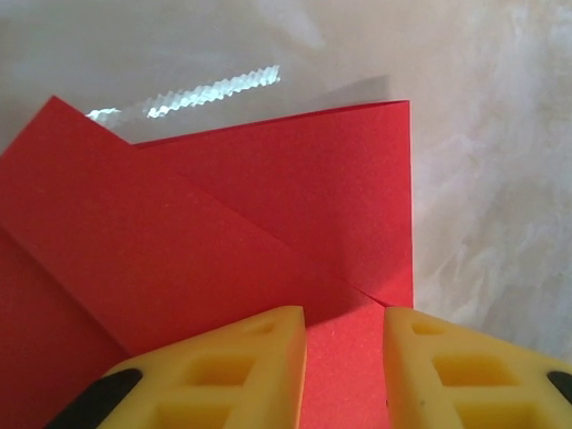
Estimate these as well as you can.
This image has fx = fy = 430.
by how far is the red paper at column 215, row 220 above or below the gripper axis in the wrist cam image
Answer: 30 mm up.
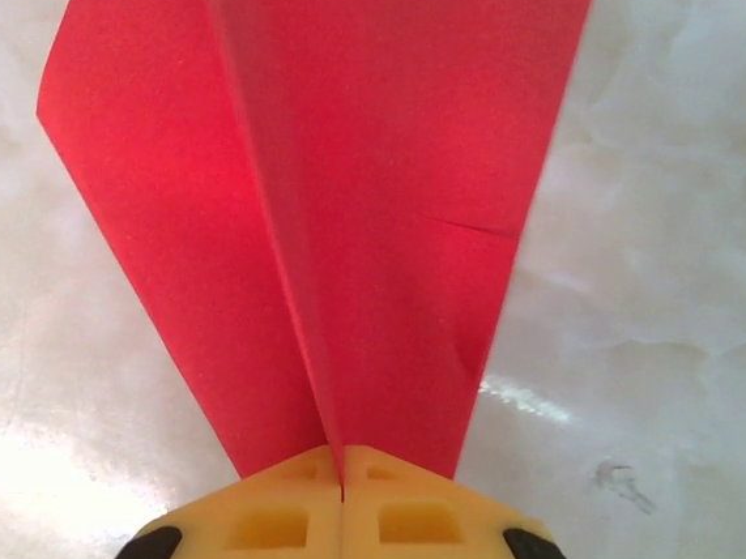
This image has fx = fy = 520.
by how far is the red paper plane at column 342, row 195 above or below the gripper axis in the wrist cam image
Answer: 44 mm up.
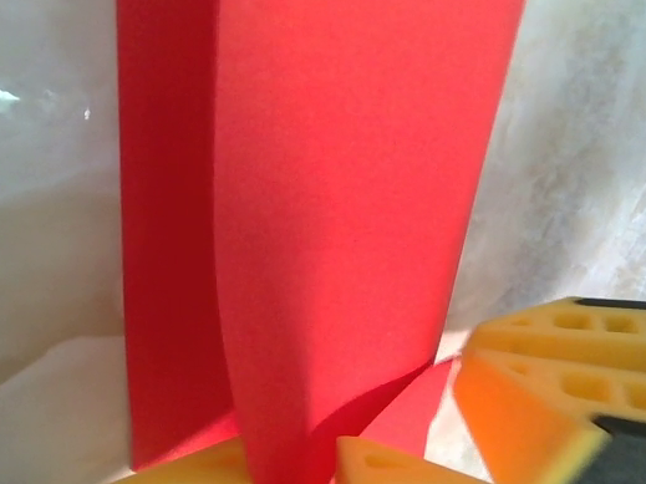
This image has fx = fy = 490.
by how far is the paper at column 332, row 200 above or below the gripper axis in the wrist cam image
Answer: 47 mm up.
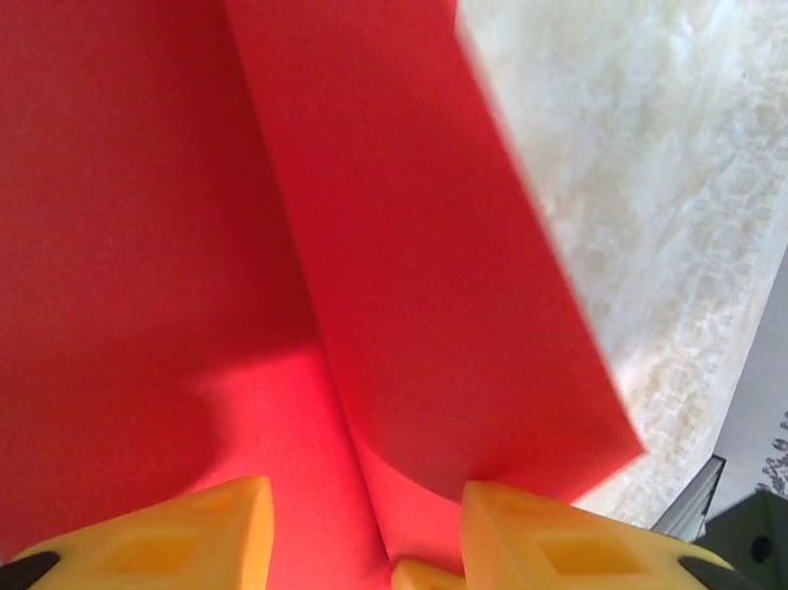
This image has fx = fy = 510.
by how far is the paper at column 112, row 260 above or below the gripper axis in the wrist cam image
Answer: 46 mm up.
